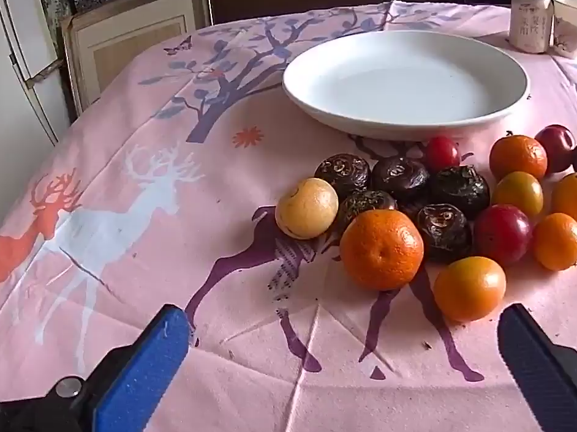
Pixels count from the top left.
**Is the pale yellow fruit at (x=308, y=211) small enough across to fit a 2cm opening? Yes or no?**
No.

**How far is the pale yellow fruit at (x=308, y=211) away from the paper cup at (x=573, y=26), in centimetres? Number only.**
46.8

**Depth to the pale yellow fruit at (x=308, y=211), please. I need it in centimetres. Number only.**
23.5

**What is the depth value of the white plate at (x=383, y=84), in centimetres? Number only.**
40.5

